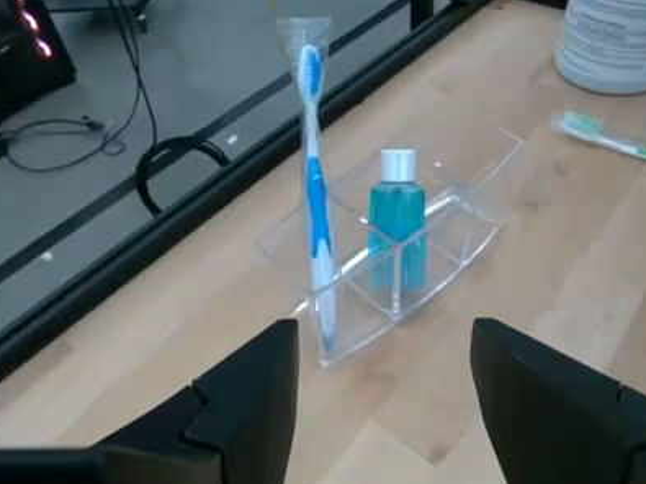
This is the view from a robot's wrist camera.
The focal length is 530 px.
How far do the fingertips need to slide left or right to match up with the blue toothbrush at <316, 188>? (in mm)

Roughly 21mm to the left for the blue toothbrush at <316, 188>.

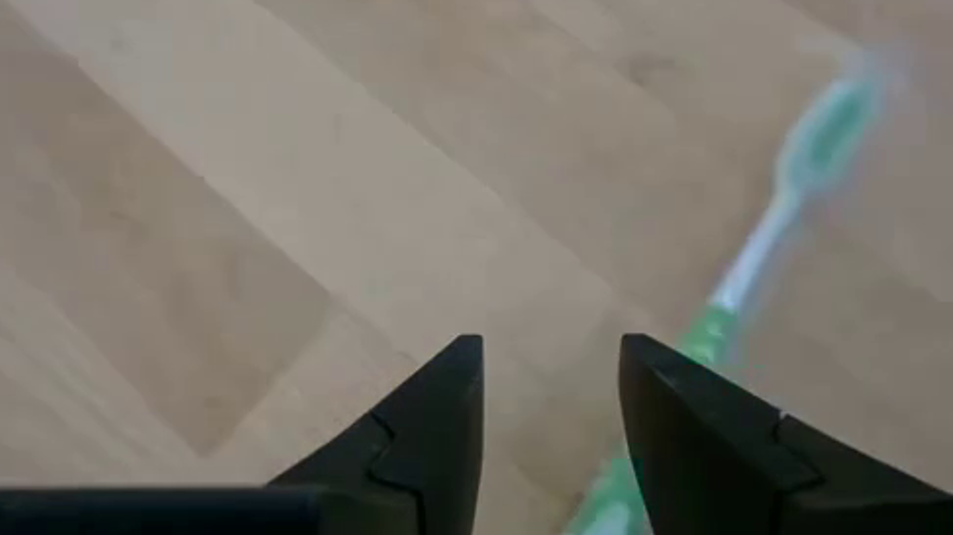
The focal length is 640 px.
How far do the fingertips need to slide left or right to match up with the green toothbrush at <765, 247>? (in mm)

Roughly 58mm to the right for the green toothbrush at <765, 247>.

